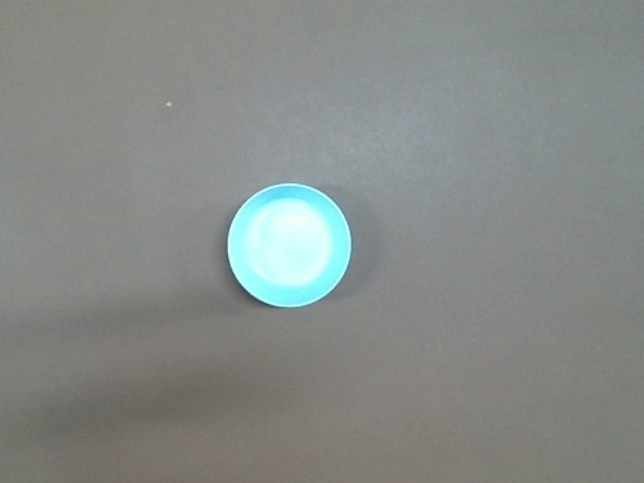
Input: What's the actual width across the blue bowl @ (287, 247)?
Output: 0.122 metres
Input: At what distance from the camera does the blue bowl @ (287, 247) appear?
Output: 0.576 metres
